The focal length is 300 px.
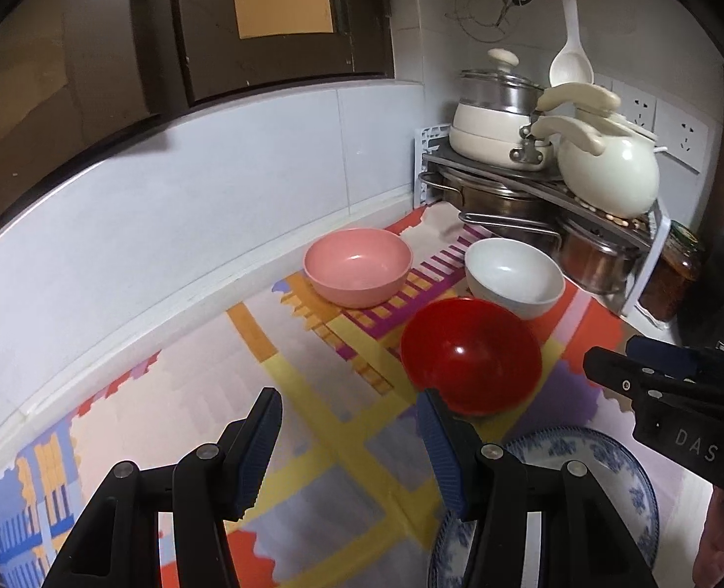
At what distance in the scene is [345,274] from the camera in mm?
386

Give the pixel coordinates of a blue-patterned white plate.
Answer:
(623,493)

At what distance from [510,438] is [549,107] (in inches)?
15.49

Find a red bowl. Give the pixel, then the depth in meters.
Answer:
[472,356], 0.273 meters

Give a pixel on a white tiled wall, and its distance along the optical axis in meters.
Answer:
(180,203), 0.278 meters

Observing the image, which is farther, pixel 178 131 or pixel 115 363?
pixel 115 363

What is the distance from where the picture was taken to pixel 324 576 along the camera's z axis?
148 mm

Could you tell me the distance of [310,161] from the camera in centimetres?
36.6

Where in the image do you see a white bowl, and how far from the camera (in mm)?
(516, 277), 365 mm

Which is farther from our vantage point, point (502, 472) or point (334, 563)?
point (334, 563)

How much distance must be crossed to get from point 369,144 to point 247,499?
1.480ft

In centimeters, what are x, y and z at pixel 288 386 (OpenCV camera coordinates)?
(-7.2, 9.1, 28.3)

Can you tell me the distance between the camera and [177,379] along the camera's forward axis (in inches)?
11.16

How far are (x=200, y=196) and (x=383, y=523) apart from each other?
1.187ft

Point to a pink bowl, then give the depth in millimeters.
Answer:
(358, 268), 393 millimeters

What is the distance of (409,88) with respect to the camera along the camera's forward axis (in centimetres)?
40.5

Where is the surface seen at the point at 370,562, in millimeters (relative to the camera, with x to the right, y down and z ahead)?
(9, 195, 157)

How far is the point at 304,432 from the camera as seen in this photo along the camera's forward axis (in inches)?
9.68

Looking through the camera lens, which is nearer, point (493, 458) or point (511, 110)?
point (493, 458)

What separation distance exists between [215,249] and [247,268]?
0.05 m

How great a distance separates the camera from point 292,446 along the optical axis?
23.5 cm

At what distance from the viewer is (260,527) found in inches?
6.96
